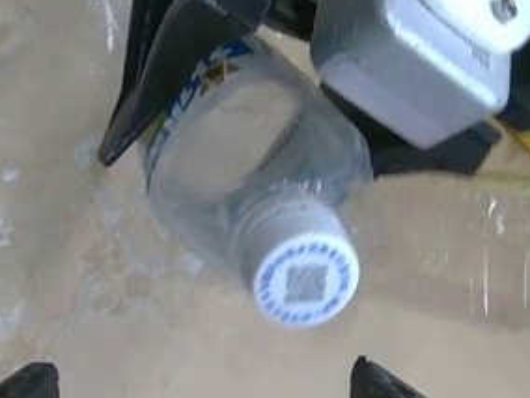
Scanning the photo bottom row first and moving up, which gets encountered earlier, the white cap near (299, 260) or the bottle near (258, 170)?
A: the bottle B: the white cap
B
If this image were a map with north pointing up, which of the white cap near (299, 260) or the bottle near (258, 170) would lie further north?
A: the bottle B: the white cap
A
